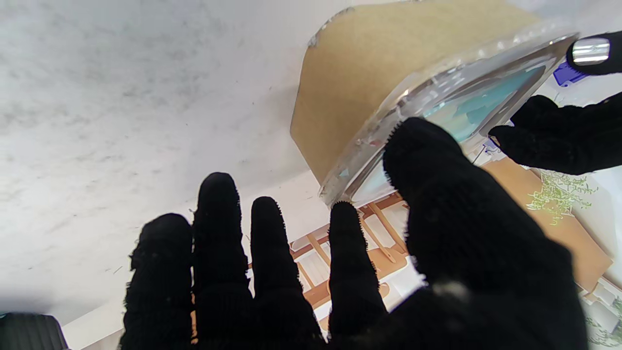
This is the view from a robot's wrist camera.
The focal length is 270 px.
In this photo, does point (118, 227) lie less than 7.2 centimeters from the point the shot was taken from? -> no
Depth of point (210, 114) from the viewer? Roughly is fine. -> 14 centimeters
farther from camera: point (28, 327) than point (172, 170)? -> yes
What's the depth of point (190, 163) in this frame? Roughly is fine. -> 16 centimeters
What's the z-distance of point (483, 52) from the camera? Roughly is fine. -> 10 centimeters
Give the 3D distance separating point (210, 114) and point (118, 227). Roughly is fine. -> 10 centimeters
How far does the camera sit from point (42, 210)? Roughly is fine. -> 13 centimeters
